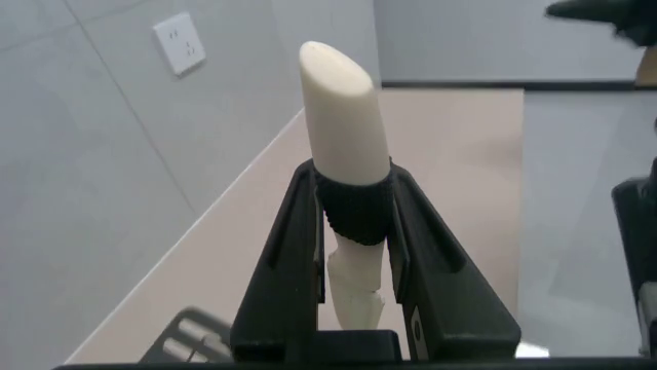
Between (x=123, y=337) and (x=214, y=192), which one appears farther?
(x=214, y=192)

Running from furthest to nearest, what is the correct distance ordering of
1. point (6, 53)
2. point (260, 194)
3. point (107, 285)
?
point (260, 194)
point (107, 285)
point (6, 53)

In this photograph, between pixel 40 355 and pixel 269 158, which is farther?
pixel 269 158

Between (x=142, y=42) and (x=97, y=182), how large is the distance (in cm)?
24.3

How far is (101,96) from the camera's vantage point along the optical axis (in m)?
0.514

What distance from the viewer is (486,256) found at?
511 millimetres

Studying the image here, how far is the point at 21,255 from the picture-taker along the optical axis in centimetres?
45.3

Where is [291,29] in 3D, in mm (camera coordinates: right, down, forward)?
(-103, -441, 919)

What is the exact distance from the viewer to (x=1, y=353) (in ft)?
1.476

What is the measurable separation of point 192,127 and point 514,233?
622 millimetres

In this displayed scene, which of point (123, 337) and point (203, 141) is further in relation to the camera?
point (203, 141)

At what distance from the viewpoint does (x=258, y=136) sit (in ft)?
2.835

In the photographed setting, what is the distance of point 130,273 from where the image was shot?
0.601 meters

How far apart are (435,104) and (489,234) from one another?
0.460m

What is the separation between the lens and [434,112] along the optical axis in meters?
0.858

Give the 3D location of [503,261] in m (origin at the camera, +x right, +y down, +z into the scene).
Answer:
(0.261, 0.108, 0.498)

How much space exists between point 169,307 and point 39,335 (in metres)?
0.177

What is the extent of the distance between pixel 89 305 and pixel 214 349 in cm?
44.2

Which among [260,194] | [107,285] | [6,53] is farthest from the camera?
[260,194]

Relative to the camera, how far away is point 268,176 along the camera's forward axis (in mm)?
784

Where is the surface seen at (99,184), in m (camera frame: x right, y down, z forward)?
(-0.368, -0.008, 0.532)

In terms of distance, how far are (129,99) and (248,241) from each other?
1.038ft

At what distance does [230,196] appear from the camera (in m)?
0.749
